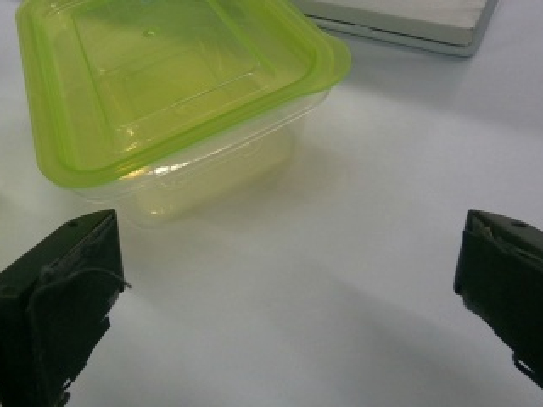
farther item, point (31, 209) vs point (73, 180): point (31, 209)
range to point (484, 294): 8.2 centimetres
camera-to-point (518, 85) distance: 17.9 centimetres
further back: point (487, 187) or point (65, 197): point (65, 197)
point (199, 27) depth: 23.7 centimetres
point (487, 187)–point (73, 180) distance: 15.3 centimetres
